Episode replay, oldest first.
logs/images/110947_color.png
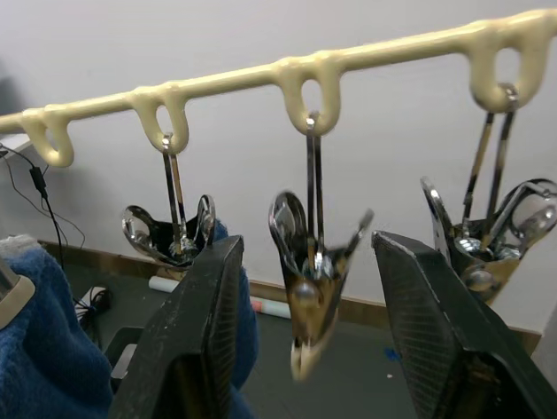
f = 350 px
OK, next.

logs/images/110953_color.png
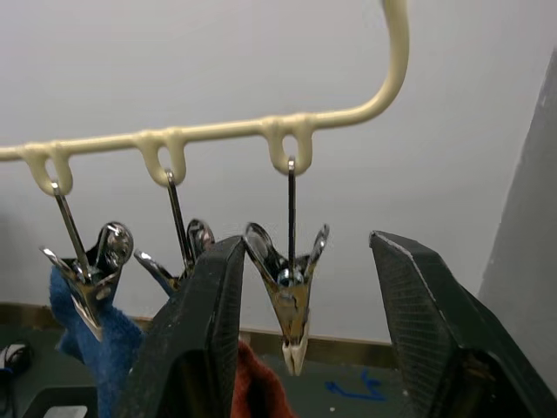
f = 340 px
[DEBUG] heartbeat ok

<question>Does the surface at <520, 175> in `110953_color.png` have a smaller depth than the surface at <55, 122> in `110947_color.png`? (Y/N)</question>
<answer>N</answer>
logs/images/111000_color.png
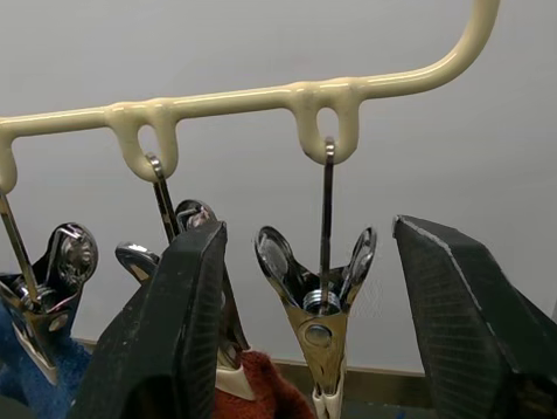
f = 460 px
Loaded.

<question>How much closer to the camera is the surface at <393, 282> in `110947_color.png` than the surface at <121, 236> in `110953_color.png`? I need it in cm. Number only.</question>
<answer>9</answer>
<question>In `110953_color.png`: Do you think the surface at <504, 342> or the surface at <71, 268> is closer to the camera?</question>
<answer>surface at <504, 342></answer>
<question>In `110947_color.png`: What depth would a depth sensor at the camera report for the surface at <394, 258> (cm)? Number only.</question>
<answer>9</answer>
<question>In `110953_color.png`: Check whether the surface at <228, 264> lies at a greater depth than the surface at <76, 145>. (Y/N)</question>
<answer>N</answer>
